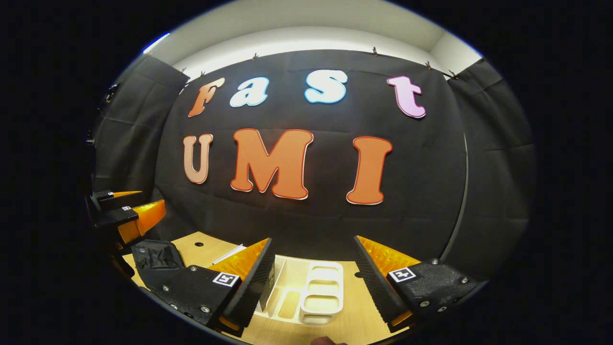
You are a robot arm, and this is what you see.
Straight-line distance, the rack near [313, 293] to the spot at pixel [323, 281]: 2.3in.
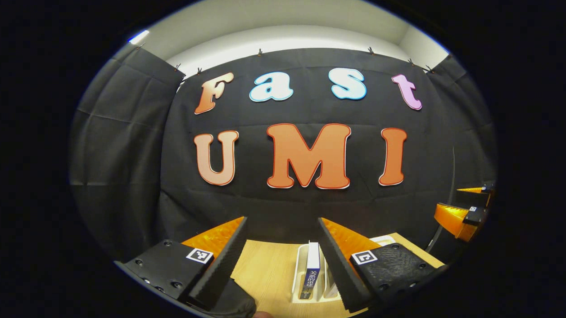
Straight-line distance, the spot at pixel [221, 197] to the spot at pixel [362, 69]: 43.9in.
